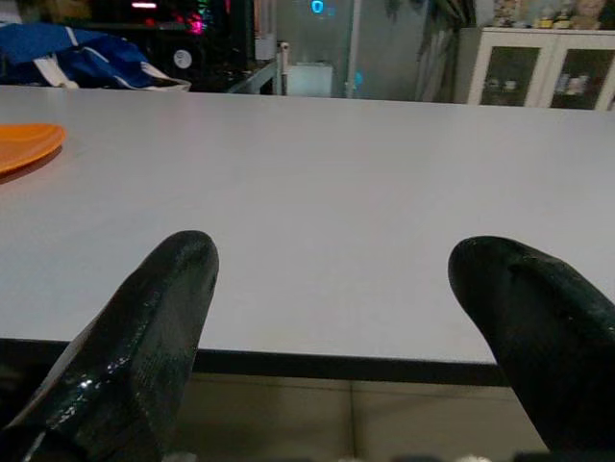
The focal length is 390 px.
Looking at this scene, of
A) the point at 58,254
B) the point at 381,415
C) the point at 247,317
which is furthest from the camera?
the point at 381,415

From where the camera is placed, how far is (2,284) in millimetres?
247

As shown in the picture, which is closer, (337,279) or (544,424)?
(544,424)

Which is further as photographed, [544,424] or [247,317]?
[247,317]

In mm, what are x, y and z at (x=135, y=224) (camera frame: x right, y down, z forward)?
(-139, -2, 315)

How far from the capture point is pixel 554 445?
71 millimetres

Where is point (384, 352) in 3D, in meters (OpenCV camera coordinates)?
(0.043, 0.069, 0.211)

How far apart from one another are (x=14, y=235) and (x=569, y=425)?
35.8 cm

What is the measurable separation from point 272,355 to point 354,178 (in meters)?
0.262

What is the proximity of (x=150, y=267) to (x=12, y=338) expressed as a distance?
7.48 inches

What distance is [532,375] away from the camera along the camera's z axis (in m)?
0.075

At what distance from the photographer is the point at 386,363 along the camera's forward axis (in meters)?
0.209

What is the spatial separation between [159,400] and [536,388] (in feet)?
0.230

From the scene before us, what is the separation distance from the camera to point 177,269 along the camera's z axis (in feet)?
0.254

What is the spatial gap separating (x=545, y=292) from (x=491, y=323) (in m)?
0.020

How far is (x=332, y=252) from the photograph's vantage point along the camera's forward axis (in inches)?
11.65

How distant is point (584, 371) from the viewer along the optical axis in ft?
0.205

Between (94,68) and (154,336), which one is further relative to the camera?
(94,68)

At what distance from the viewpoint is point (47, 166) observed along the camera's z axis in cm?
42.5

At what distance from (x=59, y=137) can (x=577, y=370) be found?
0.505 m

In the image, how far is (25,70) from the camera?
2.862ft

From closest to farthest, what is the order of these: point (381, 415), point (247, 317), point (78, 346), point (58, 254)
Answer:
1. point (78, 346)
2. point (247, 317)
3. point (58, 254)
4. point (381, 415)

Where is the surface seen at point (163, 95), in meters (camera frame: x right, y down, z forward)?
(-0.292, -0.268, 0.791)
